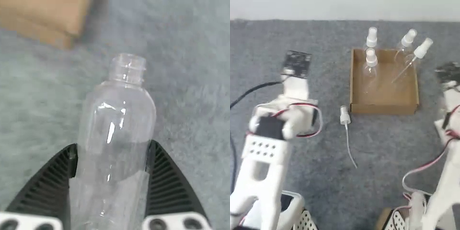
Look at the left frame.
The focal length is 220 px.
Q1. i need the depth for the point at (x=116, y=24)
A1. The depth is 263 mm.

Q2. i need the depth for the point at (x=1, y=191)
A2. The depth is 236 mm.

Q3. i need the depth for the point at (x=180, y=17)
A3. The depth is 283 mm.

